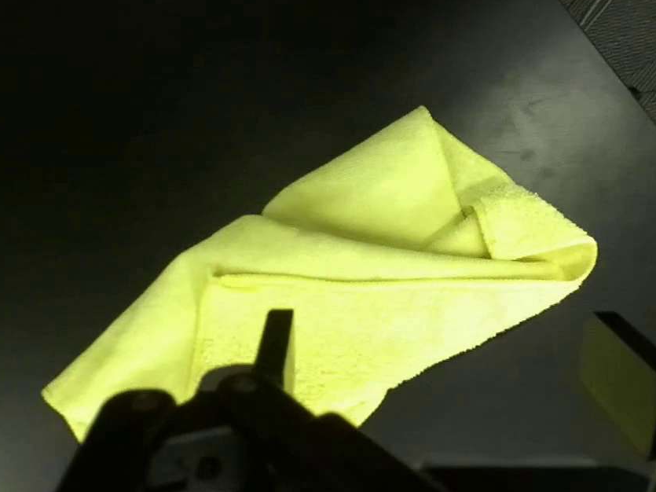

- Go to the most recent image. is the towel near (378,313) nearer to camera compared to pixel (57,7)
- yes
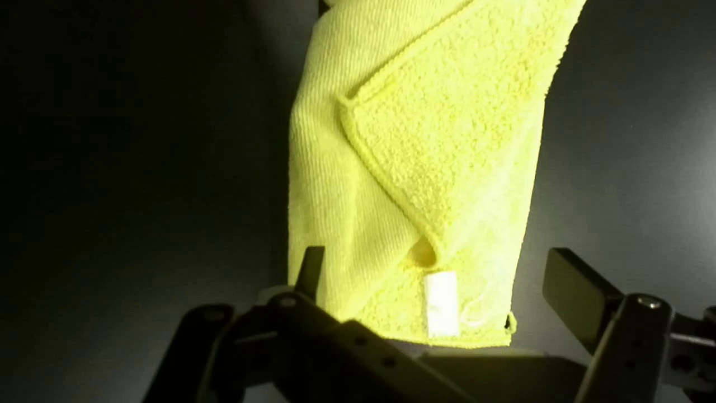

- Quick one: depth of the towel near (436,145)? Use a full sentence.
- The range from the camera to the towel near (436,145) is 21.1 centimeters.
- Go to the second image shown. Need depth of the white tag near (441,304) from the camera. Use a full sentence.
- The distance between the lens and the white tag near (441,304) is 22.7 centimeters.
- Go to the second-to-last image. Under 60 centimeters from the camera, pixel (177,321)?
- yes
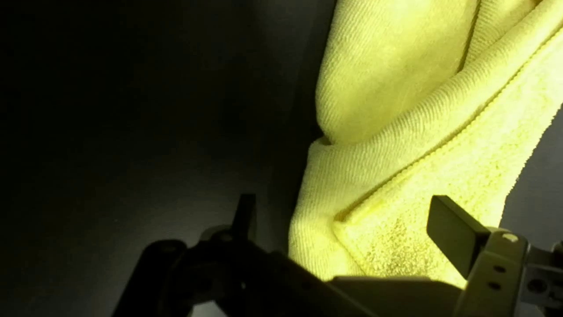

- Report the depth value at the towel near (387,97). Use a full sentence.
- From the lens, the towel near (387,97) is about 18.6 centimeters away.
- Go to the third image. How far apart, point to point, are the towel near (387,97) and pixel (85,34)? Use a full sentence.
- The real-world distance between the towel near (387,97) and pixel (85,34) is approximately 17.1 centimeters.
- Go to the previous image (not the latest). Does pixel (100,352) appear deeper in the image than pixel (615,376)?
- yes
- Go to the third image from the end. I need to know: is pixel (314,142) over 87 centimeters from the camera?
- no
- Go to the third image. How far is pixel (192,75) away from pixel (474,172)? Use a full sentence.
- A straight line from pixel (192,75) to pixel (474,172) would be 17.7 centimeters long.
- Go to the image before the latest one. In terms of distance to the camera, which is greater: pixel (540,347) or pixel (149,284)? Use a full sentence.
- Checking pixel (540,347) against pixel (149,284), the farther from the camera turns out to be pixel (540,347).
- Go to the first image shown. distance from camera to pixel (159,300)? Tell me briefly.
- The camera is separated from pixel (159,300) by 33.3 centimeters.
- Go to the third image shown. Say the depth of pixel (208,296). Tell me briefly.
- The picture puts pixel (208,296) at a depth of 11.5 centimeters.
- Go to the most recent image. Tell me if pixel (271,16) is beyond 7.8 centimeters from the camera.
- yes
